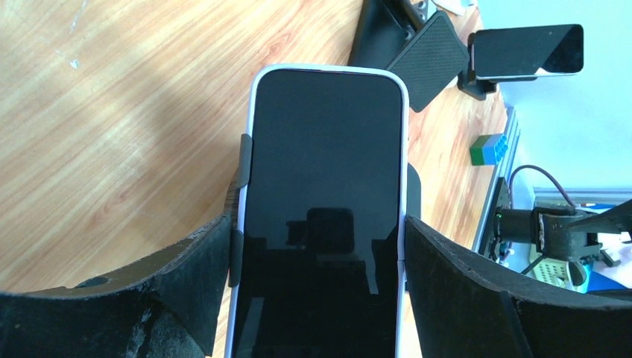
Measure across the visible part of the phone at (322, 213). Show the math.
Real size ~ 7.2 cm
Edges: (238, 209), (403, 218)
Apparent size = sqrt((403 - 238)**2 + (218 - 209)**2) = 165 px
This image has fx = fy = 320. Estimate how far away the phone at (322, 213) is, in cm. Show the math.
Distance = focal length * real size / apparent size = 320 * 7.2 / 165 = 14.0 cm
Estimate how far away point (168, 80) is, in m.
0.182
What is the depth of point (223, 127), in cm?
20.8
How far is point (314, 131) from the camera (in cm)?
14.7
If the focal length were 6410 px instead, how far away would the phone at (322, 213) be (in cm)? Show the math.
Distance = focal length * real size / apparent size = 6410 * 7.2 / 165 = 279.7 cm
